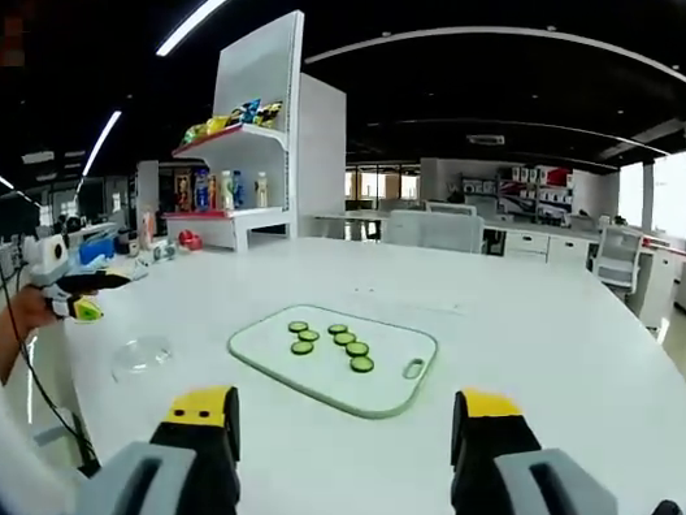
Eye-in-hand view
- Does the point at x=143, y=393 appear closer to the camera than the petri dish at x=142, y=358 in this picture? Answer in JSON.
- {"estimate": true}
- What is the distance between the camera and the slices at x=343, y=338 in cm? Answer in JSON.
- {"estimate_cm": 39.9}
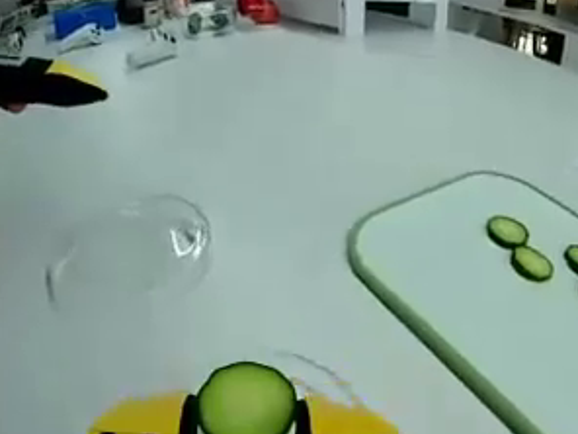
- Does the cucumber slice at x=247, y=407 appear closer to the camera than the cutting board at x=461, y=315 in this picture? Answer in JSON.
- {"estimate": true}
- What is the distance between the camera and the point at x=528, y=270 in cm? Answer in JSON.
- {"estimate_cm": 23.5}
